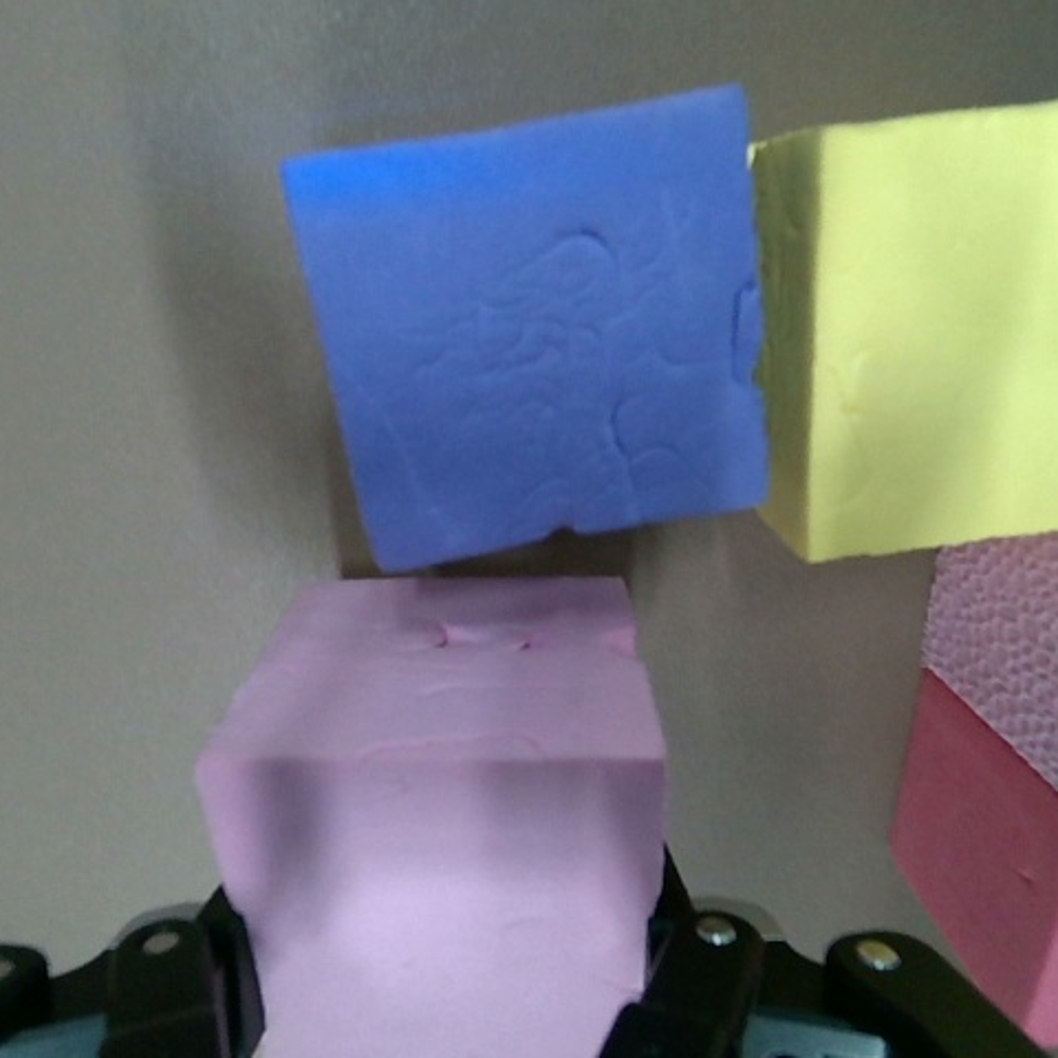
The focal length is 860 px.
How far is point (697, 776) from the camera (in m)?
0.220
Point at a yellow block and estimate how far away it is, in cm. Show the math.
Location: (990, 276)
Edges: (967, 112), (1018, 535)
Size in pixels = sqrt((1018 - 967)^2 + (535 - 112)^2) = 426 px
Actual size ≈ 6.2 cm
Depth = focal length * actual size / size in pixels = 860 * 6.2 / 426 = 12.5 cm
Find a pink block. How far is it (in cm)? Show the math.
Location: (433, 770)
Edges: (208, 821), (662, 816)
Size in pixels = sqrt((662 - 208)^2 + (821 - 816)^2) = 454 px
Actual size ≈ 6.0 cm
Depth = focal length * actual size / size in pixels = 860 * 6.0 / 454 = 11.4 cm
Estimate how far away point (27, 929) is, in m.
0.221
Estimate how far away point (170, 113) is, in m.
0.154
